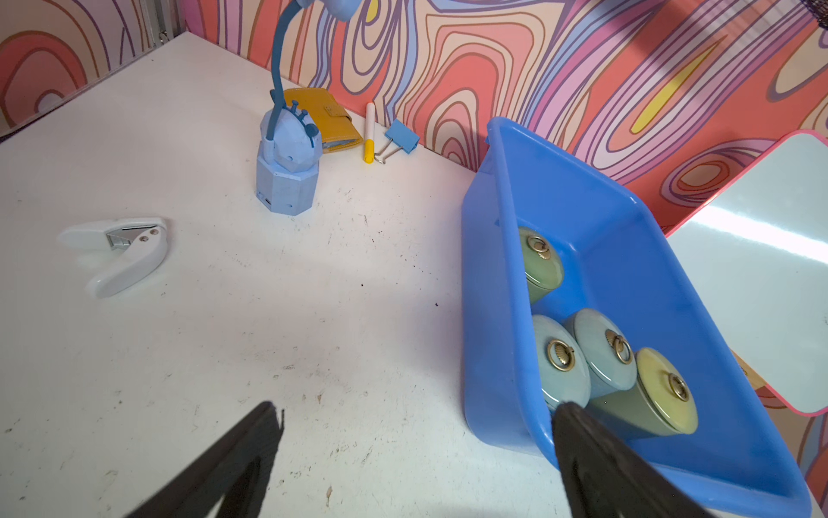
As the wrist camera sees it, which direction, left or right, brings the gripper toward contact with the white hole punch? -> Left.
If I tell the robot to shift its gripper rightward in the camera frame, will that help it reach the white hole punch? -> No.
